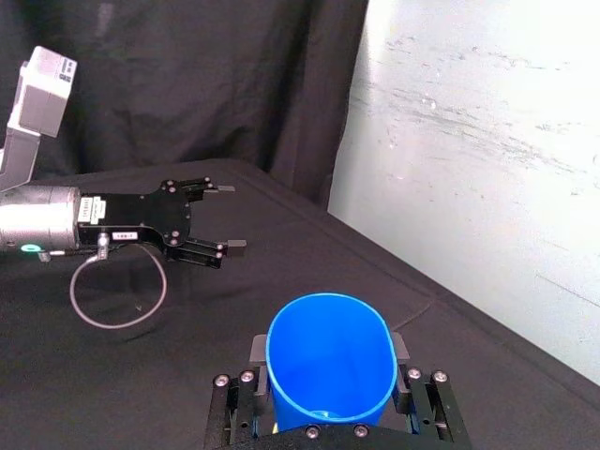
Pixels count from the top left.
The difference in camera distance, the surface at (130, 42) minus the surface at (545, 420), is 12.8 inches.
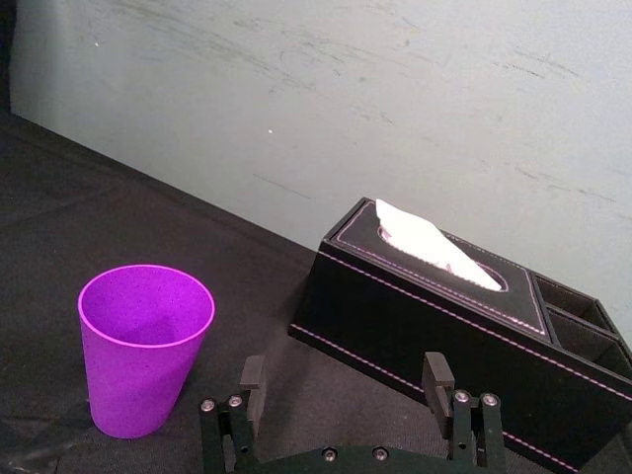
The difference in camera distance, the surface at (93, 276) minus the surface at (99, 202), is -3.7 inches.
